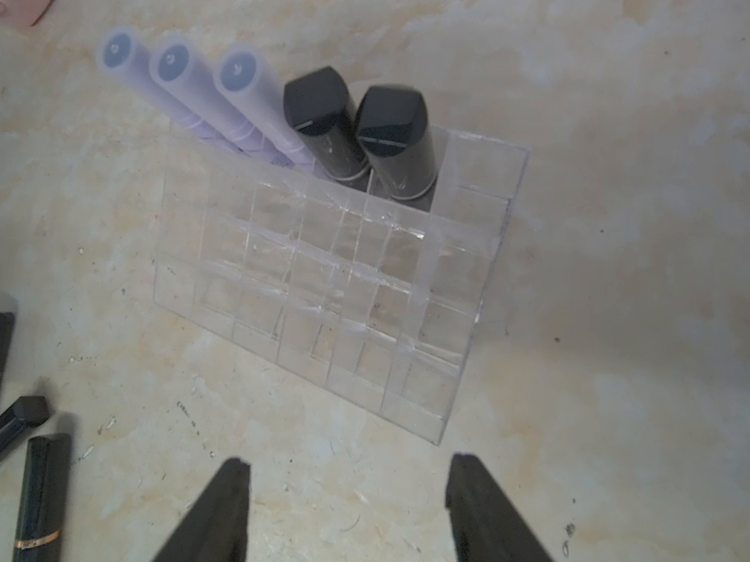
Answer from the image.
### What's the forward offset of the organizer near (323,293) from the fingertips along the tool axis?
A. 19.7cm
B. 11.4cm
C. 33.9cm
B. 11.4cm

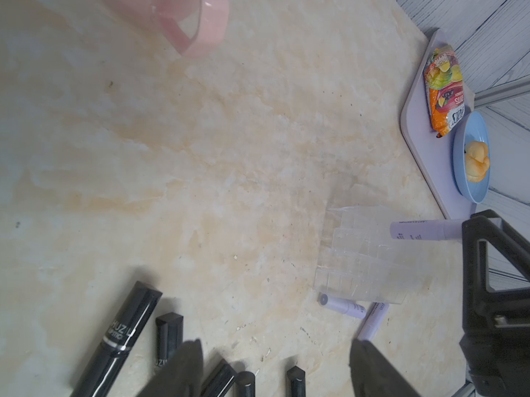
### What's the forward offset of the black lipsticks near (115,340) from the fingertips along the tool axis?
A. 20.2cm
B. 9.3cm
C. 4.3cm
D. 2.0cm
C. 4.3cm

